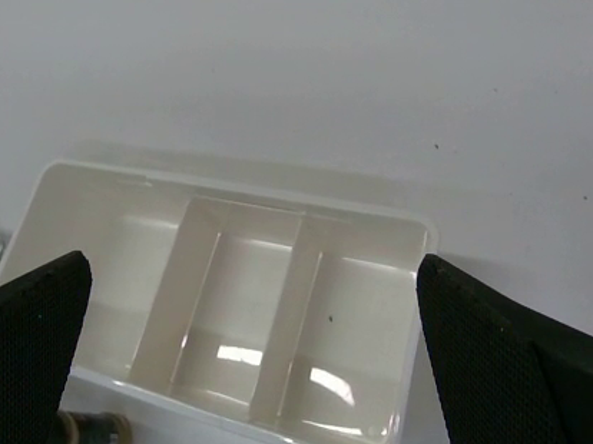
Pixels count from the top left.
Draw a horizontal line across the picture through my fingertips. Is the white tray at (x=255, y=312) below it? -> Yes.
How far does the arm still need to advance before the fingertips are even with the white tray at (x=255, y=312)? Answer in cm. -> 12.2 centimeters.
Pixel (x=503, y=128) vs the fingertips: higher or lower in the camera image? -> Higher.
